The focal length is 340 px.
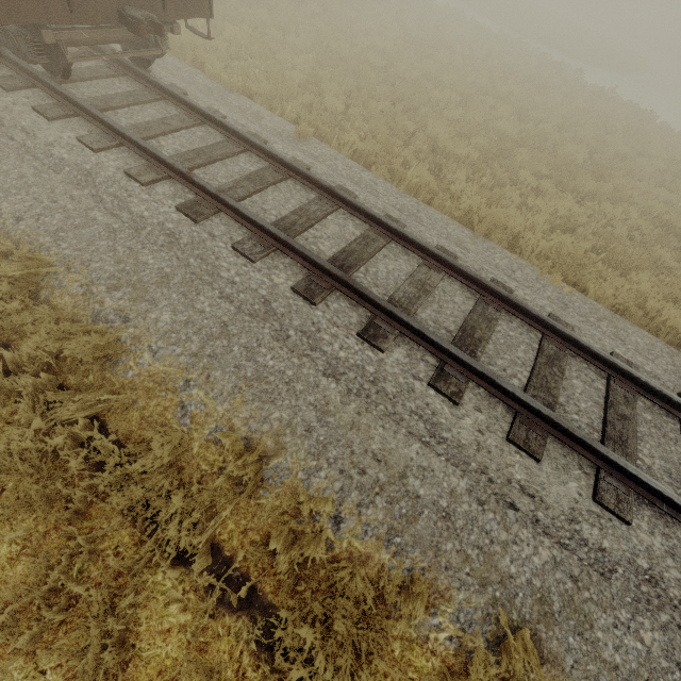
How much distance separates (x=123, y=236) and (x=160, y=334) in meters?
1.59

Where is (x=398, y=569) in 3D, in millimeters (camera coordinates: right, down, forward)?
(508, 2010, 2984)

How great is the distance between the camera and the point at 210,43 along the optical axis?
28.7ft

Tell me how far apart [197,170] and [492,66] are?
16734 millimetres

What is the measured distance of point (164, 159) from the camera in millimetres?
4758

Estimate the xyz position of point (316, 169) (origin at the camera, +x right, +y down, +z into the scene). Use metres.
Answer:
(-0.42, -3.03, 6.04)

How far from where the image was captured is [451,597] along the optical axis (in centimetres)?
290

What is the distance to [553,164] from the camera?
10.1m

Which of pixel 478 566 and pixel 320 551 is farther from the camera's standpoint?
pixel 478 566

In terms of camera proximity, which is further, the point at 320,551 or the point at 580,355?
the point at 580,355

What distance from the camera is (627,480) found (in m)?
3.63

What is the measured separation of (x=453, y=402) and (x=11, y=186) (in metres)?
6.05

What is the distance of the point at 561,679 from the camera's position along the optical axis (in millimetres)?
2727

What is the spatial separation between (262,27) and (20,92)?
8.92m

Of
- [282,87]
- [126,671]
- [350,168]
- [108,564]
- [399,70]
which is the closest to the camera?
[126,671]

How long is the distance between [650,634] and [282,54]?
537 inches

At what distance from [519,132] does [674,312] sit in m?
8.48

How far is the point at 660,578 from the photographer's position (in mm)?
3207

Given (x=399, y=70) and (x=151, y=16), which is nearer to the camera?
(x=151, y=16)

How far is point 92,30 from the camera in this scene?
192 inches

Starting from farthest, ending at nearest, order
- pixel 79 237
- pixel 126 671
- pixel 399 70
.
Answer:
pixel 399 70
pixel 79 237
pixel 126 671

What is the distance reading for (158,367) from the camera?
3520 millimetres
